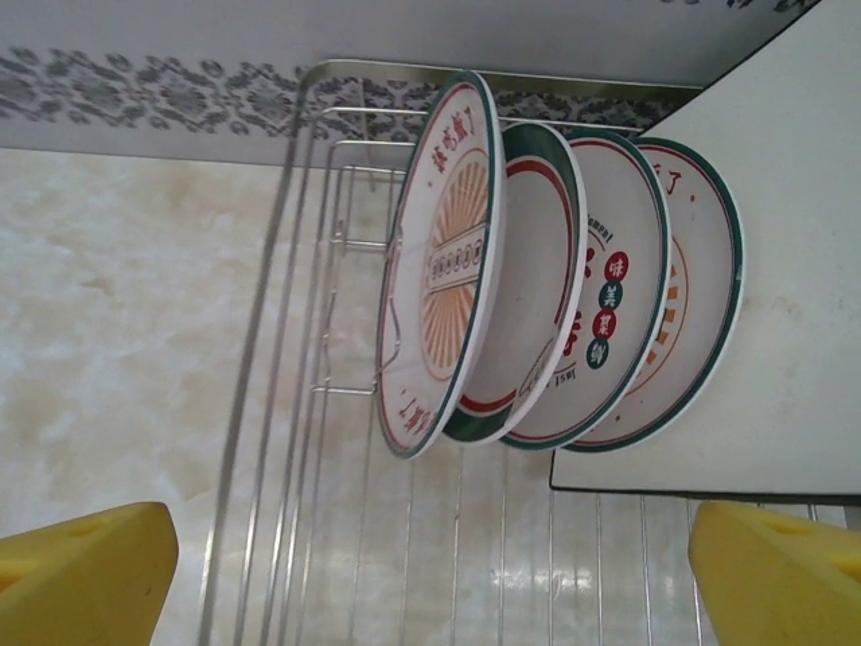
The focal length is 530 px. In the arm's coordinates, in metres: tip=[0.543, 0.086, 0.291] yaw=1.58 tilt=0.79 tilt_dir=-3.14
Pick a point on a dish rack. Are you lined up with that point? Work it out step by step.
Dish rack: pixel (345, 544)
Going straight down, the gripper lands at: (426, 517)
Gap right in the picture ≈ -0.053 m
Gap up in the picture ≈ -0.017 m
Picture right, in the arm's axes = (cos(yaw), sin(yaw)) = (cos(1.58), sin(1.58)) = (-0.009, 1.000)
Picture up, in the arm's axes = (-sin(yaw), cos(yaw)) = (-1.000, -0.009)
Move = gap right · picture right + gap up · picture up = -0.053 · (-0.009, 1.000) + (-0.017) · (-1.000, -0.009) = (0.017, -0.053) m
Goal = tip + move = (0.543, 0.086) + (0.017, -0.053) = (0.560, 0.033) m
Length of the move = √(0.017² + (-0.053)²) = 0.056 m
Lined up (within 0.02 m)? 0.056 ≥ 0.02, so no
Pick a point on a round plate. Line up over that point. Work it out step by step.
Round plate: pixel (545, 198)
Going straight down, the gripper lands at: (426, 517)
Gap right in the picture ≈ 0.060 m
Gap up in the picture ≈ 0.155 m
Picture right, in the arm's axes = (cos(yaw), sin(yaw)) = (cos(1.58), sin(1.58)) = (-0.009, 1.000)
Picture up, in the arm's axes = (-sin(yaw), cos(yaw)) = (-1.000, -0.009)
Move = gap right · picture right + gap up · picture up = 0.060 · (-0.009, 1.000) + 0.155 · (-1.000, -0.009) = (-0.156, 0.059) m
Goal = tip + move = (0.543, 0.086) + (-0.156, 0.059) = (0.387, 0.145) m
Length of the move = √((-0.156)² + 0.059²) = 0.167 m
Lined up to begin with (within 0.02 m)? 0.167 ≥ 0.02, so no
